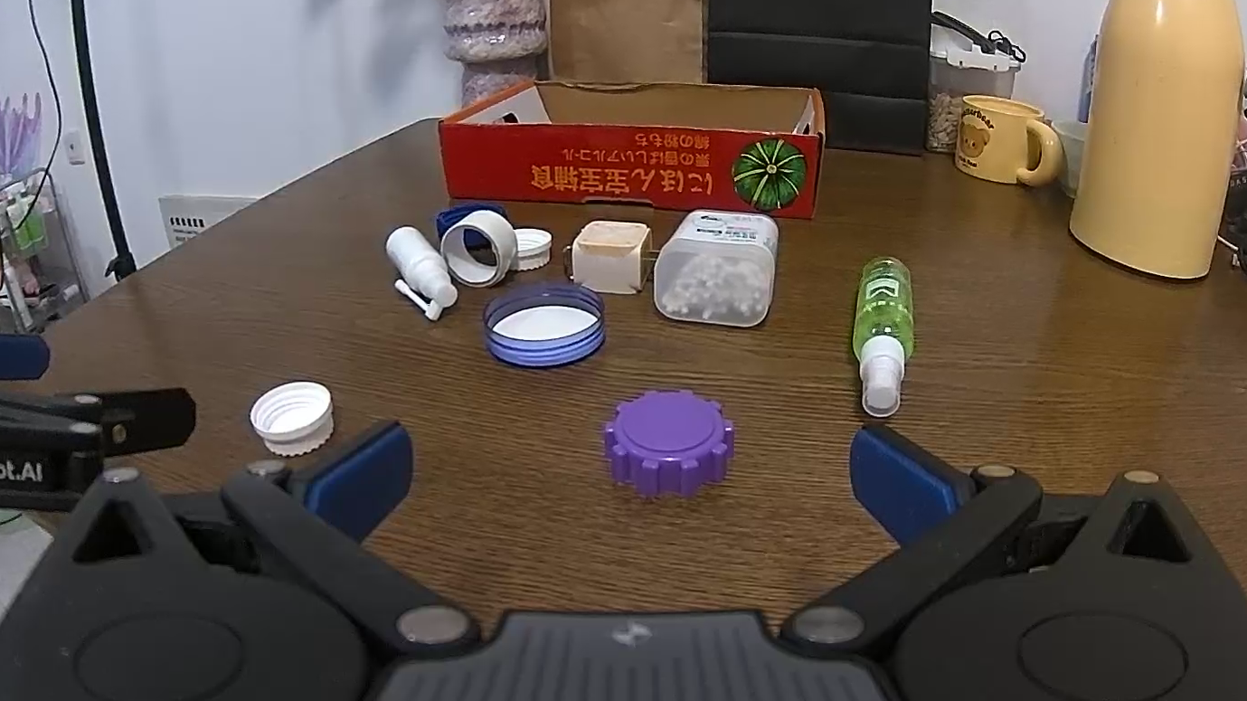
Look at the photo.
The real width of the purple cap @ <669, 442> is roughly 53 mm.
Looking at the box @ <734, 148> and the purple cap @ <669, 442>, the one further back is the box.
